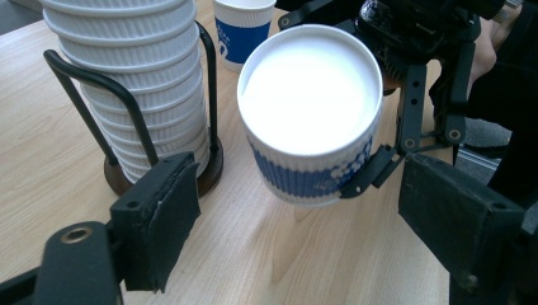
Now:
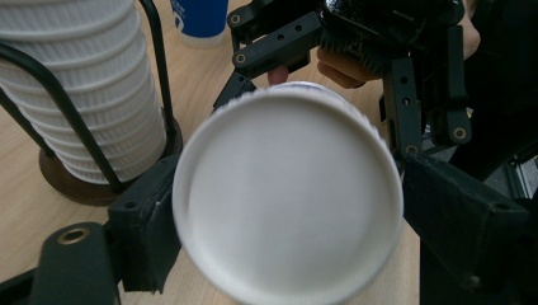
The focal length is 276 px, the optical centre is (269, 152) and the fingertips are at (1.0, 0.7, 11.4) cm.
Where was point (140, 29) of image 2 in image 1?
[199, 61]
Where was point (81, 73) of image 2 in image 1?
[154, 97]
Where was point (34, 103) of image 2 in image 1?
[114, 120]
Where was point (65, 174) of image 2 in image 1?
[124, 180]
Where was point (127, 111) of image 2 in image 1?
[183, 128]
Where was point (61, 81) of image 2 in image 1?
[138, 104]
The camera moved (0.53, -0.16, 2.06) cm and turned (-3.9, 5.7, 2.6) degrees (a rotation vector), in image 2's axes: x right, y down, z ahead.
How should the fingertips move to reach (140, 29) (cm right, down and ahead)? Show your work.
In image 1: (199, 61)
Lens distortion: small
With the camera's turn undone = (199, 61) rotated by (3.9, -5.7, -2.6) degrees = (162, 40)
Disparity in x = 162 - 140 = 22 px
Pixels from centre = 162 - 269 = -107 px
Depth = (focal length * move right - pixels from centre * move ahead) / disparity = (276 * 0.53 - (-107) * 2.06) / 22 = (146.28 - (-220.42)) / 22 = 366.7 / 22 = 16.7 cm
Right of the camera = (x - centre x) * depth / focal length = (140 - 269) * 16.7 / 276 = -7.8 cm
Down from the camera = (y - centre y) * depth / focal length = (29 - 152) * 16.7 / 276 = -7.4 cm
From the fingertips = (right, down, depth) - fingertips = (-7.8, -7.4, 16.7) - (1.0, 0.7, 11.4) = (-8.8, -8.1, 5.3) cm
Is that point where the fingertips would close? no
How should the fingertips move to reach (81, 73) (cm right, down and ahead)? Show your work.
In image 1: (154, 97)
Lens distortion: small
With the camera's turn undone = (154, 97) rotated by (3.9, -5.7, -2.6) degrees = (115, 80)
Disparity in x = 115 - 81 = 34 px
Pixels from centre = 115 - 269 = -154 px
Depth = (focal length * move right - pixels from centre * move ahead) / disparity = (276 * 0.53 - (-154) * 2.06) / 34 = (146.28 - (-317.24)) / 34 = 463.52 / 34 = 13.6 cm
Right of the camera = (x - centre x) * depth / focal length = (81 - 269) * 13.6 / 276 = -9.3 cm
Down from the camera = (y - centre y) * depth / focal length = (73 - 152) * 13.6 / 276 = -3.9 cm
From the fingertips = (right, down, depth) - fingertips = (-9.3, -3.9, 13.6) - (1.0, 0.7, 11.4) = (-10.3, -4.6, 2.2) cm
Is that point where the fingertips would close? no
